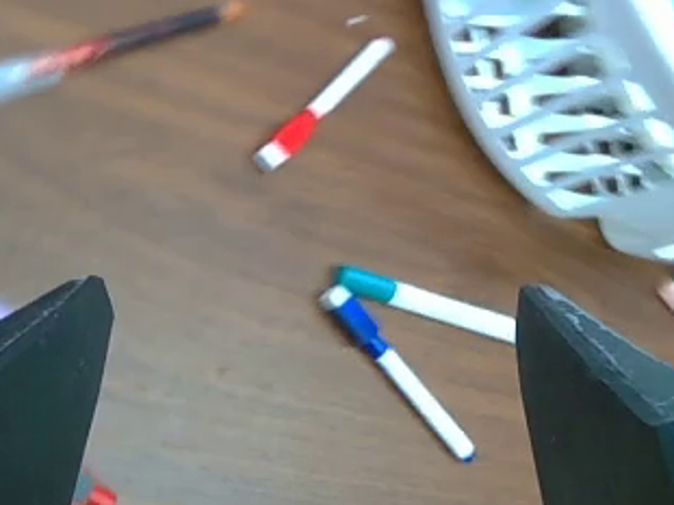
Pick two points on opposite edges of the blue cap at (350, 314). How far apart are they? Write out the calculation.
Actual size ≈ 3.9 cm
Endpoints: (329, 291), (384, 349)
Size in the image = √((384 - 329)² + (349 - 291)²) = 80 px
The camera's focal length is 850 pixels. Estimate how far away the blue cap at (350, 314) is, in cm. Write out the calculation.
Depth = focal length × actual size / size in the image = 850 × 3.9 / 80 = 41.4 cm
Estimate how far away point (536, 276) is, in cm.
48.3
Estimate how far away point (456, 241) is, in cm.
46.0
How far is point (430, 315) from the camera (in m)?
0.431
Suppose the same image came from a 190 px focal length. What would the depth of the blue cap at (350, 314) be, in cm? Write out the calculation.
Depth = focal length × actual size / size in the image = 190 × 3.9 / 80 = 9.3 cm
